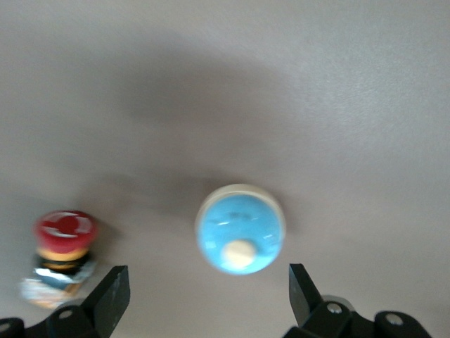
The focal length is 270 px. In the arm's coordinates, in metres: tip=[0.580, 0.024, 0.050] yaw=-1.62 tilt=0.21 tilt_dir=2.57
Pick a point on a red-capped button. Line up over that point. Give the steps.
Red-capped button: at (65, 232)
Where the gripper would land: (212, 255)
Offset right in the image ≈ -0.109 m
Offset up in the image ≈ 0.007 m
Image right, in the arm's axes = (cos(yaw), sin(yaw)) = (cos(-1.62), sin(-1.62)) = (-0.049, -0.999)
Image up, in the arm's axes = (-sin(yaw), cos(yaw)) = (0.999, -0.049)
Move = offset right × image right + offset up × image up = -0.109 × (-0.049, -0.999) + 0.007 × (0.999, -0.049) = (0.012, 0.109) m
Goal = tip + move = (0.580, 0.024) + (0.012, 0.109) = (0.592, 0.133) m
Length of the move = √(0.012² + 0.109²) = 0.110 m
Already lined up (within 0.02 m)? 0.110 ≥ 0.02, so no
